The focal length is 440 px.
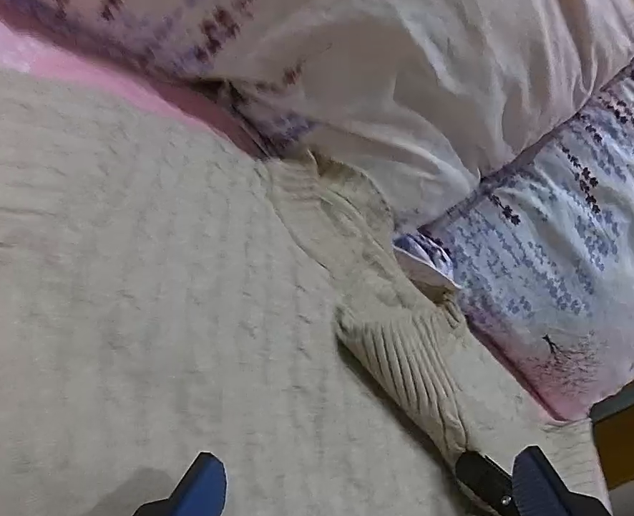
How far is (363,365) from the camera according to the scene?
0.758 ft

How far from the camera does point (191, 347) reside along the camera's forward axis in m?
0.158

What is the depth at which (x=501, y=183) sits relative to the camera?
0.373 m

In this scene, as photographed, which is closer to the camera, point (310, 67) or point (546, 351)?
point (310, 67)

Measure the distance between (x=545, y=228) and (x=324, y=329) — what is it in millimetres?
245

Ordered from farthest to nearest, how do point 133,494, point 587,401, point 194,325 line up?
point 587,401 > point 194,325 > point 133,494

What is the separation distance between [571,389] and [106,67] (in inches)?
21.56

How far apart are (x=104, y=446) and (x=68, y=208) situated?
0.087 metres

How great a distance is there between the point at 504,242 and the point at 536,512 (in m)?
0.309

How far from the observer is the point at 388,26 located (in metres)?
0.216

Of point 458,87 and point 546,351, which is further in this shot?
point 546,351

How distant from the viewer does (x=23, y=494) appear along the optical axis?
85mm

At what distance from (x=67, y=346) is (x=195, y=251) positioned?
0.259 feet

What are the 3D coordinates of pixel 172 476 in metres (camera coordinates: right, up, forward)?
(-0.047, -0.066, 0.121)

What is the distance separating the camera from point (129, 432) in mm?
120

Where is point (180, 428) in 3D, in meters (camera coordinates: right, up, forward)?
(-0.047, -0.054, 0.134)

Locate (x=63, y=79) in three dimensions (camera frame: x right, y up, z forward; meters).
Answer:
(-0.135, 0.100, 0.194)

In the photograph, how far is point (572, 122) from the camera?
0.348 metres

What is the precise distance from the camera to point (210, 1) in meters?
0.205

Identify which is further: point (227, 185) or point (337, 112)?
point (337, 112)

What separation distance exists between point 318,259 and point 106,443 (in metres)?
0.164

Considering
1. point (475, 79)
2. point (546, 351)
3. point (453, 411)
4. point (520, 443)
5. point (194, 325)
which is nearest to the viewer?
point (194, 325)

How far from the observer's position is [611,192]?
0.343 metres
